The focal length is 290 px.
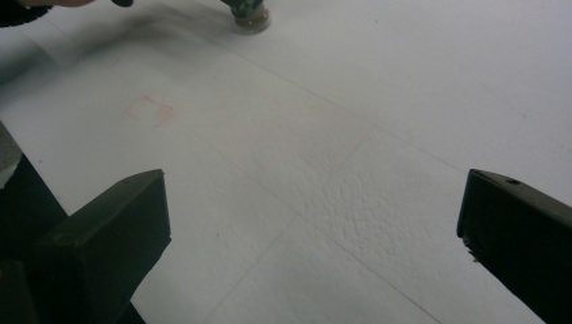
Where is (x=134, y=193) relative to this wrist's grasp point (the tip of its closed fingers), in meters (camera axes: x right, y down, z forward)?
(-0.047, 0.001, -0.039)

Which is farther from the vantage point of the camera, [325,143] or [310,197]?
[325,143]

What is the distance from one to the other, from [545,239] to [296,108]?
0.20m

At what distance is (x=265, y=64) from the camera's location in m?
0.28

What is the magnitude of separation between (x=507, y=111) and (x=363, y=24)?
15.3cm

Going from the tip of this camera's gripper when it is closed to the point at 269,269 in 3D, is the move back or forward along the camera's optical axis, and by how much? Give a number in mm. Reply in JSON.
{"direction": "forward", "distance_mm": 67}

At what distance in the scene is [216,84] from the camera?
0.896ft

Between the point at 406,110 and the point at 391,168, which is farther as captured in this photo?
the point at 406,110

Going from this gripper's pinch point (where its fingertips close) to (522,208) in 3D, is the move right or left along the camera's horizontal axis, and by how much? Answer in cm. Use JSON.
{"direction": "right", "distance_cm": 4.8}

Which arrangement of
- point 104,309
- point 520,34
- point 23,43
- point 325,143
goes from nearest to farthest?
point 104,309 → point 325,143 → point 520,34 → point 23,43

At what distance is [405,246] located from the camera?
177 millimetres

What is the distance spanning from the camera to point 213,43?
0.31 meters

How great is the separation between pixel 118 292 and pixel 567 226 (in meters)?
0.10

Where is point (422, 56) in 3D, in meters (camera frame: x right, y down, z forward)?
(0.123, -0.094, 0.261)

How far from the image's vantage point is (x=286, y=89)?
0.847 feet

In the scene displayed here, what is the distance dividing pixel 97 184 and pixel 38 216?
0.151 ft

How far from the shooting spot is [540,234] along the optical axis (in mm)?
66

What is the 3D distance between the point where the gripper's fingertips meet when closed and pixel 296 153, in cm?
11.1

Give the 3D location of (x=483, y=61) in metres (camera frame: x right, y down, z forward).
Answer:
(0.169, -0.086, 0.249)

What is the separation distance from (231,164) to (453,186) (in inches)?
6.17

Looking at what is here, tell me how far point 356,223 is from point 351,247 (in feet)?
0.05

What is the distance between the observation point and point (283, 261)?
0.18m

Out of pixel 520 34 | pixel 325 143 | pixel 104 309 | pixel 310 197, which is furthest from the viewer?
pixel 520 34

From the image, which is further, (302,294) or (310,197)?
(310,197)

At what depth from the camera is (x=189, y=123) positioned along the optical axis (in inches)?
9.89

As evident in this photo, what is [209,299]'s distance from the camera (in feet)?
0.57

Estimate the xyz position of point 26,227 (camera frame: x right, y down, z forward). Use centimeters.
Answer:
(-19.1, 4.9, 21.5)
